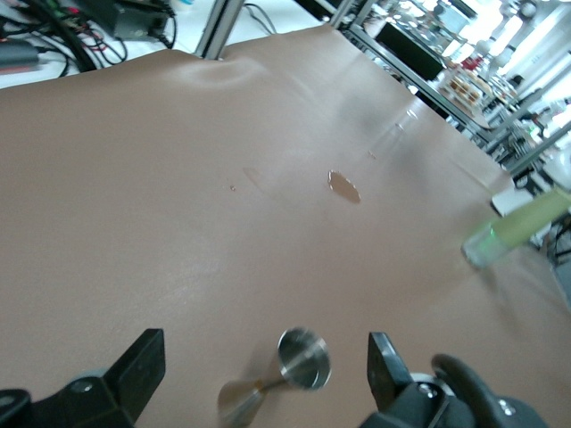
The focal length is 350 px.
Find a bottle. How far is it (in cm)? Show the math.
Pixel: (517, 228)
Opposite edges: (510, 213), (527, 241)
Apparent size = √((527 − 510)² + (241 − 213)²) = 33 px
Physical size ≈ 6.9 cm
Depth = focal length × physical size / apparent size = 350 × 6.9 / 33 = 73.2 cm
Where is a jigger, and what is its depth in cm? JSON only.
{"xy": [300, 360], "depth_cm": 26.8}
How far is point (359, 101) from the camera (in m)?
1.161
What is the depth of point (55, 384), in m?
0.265
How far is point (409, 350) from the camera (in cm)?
50.7
